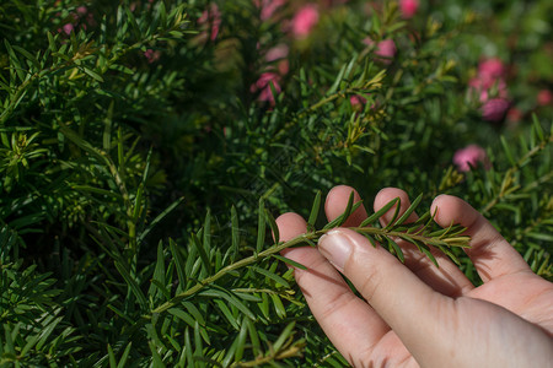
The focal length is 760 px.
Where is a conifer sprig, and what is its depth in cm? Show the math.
Position in the image: (369, 230)
Edge pixels: (145, 315), (462, 227)
Span in the image = sqrt((462 - 145)^2 + (315 - 227)^2) = 329 px
Physical span: about 14.3 cm
Depth = focal length * physical span / span in the image = 760 * 14.3 / 329 = 33.0 cm
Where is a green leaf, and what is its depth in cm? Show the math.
Position in the image: (229, 299)
Edge pixels: (205, 290), (254, 315)
Span in the image = sqrt((254 - 205)^2 + (315 - 290)^2) = 55 px
Physical span: about 2.3 cm
Depth = focal length * physical span / span in the image = 760 * 2.3 / 55 = 31.8 cm
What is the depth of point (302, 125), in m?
0.394
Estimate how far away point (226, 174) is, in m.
0.407
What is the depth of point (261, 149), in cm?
39.9
